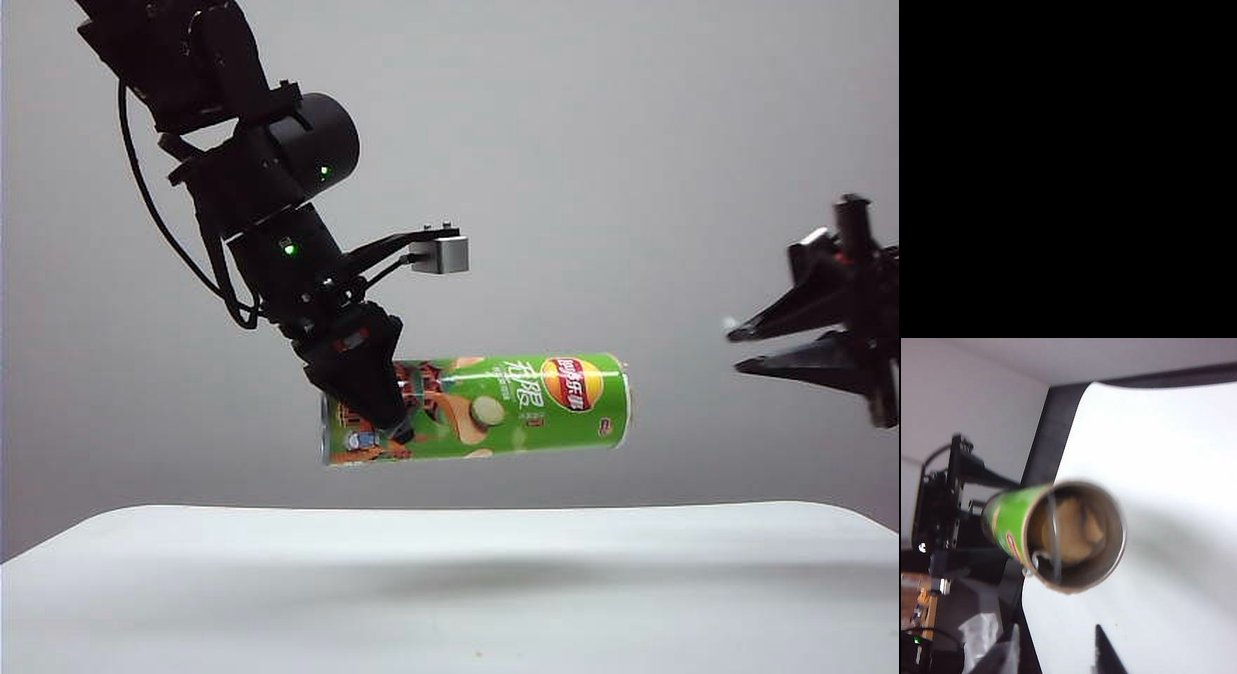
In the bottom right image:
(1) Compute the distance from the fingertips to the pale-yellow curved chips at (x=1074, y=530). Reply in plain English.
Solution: Distance from the fingertips to the pale-yellow curved chips at (x=1074, y=530): 11.5 cm.
